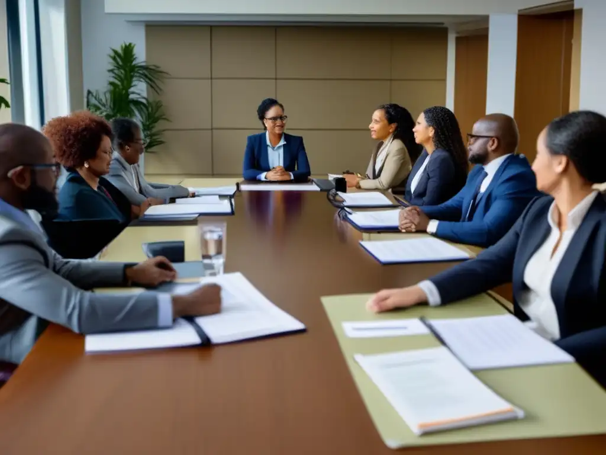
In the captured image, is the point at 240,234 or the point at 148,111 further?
the point at 148,111

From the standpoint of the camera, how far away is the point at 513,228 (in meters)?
1.92

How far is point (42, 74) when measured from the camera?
6.37 metres

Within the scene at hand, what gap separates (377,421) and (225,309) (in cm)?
62

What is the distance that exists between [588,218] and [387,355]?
0.77 metres

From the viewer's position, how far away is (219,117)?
766 centimetres

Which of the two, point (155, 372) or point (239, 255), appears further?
point (239, 255)

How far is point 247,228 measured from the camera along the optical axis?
8.78ft

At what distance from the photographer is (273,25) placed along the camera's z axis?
743 cm

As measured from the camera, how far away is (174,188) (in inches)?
151

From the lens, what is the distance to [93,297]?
141 centimetres

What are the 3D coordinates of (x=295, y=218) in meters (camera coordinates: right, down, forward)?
(-0.03, -0.04, 2.93)

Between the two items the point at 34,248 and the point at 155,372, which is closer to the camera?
the point at 155,372

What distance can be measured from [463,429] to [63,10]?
6471mm

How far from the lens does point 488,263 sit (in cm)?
183

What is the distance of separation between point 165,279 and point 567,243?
1.08 metres

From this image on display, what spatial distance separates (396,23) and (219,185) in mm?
3982

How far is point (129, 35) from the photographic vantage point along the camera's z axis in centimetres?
732

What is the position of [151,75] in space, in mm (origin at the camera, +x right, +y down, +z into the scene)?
(-1720, -1720, 7430)

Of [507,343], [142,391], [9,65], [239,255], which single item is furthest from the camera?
[9,65]

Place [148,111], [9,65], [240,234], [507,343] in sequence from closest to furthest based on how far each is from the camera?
[507,343] < [240,234] < [9,65] < [148,111]

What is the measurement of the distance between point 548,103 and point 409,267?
210 inches

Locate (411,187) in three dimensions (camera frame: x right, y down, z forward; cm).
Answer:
(67, -25, 403)
